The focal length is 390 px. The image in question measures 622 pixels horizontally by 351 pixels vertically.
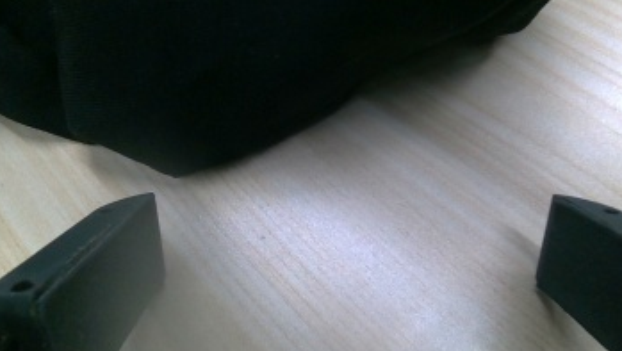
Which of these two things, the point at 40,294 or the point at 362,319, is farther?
the point at 362,319

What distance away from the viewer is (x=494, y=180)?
5.34 inches

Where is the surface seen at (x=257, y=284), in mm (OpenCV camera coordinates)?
(-17, 35, 123)

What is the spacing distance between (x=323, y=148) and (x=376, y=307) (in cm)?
5.9

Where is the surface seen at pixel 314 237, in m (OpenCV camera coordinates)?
(0.001, 0.021, 0.129)

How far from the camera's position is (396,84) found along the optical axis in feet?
0.512

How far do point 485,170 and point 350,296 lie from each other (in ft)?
0.218

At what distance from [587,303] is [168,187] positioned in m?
0.127

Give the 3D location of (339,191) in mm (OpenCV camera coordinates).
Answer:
(10, 6, 136)

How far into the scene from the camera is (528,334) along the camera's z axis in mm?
113

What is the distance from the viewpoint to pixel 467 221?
129 mm

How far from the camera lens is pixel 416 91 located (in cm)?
15.4

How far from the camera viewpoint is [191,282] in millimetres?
124

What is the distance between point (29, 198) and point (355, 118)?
5.04 inches

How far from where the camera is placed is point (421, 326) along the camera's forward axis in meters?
0.115

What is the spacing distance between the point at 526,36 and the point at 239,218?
14.2 cm

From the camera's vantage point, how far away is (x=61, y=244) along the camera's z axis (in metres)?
0.063

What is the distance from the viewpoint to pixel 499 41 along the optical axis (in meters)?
0.165

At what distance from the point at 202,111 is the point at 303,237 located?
0.054 meters

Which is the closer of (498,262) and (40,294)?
(40,294)
